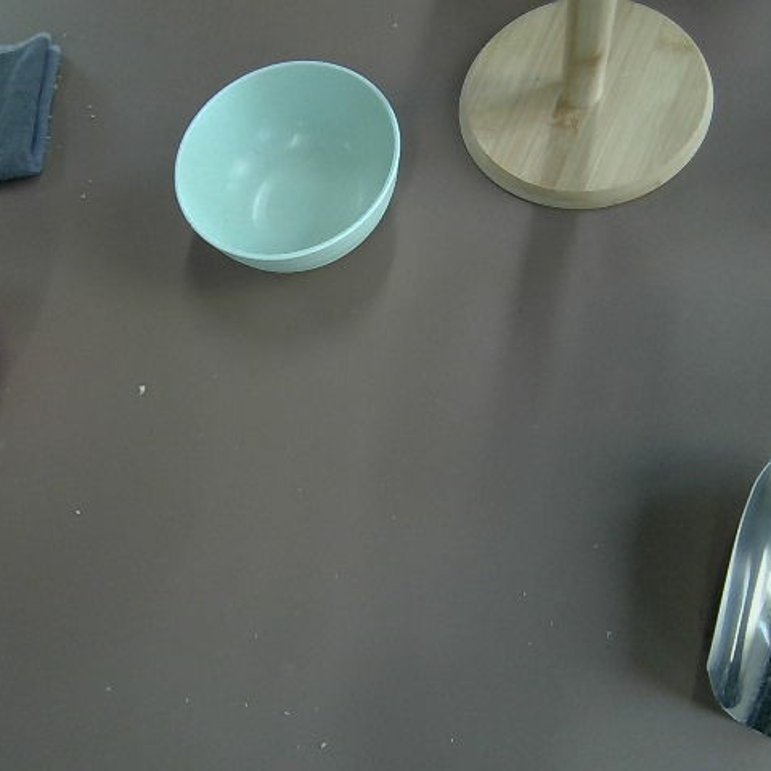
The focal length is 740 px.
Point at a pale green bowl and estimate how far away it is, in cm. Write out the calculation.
Location: (286, 169)
Edge pixels: (175, 166), (397, 166)
Apparent span = 397 - 175 = 222 px
Real span ≈ 13.1 cm
Depth = focal length * real span / apparent span = 740 * 13.1 / 222 = 43.7 cm
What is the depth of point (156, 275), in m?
0.486
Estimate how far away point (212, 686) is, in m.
0.394
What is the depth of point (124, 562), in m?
0.426
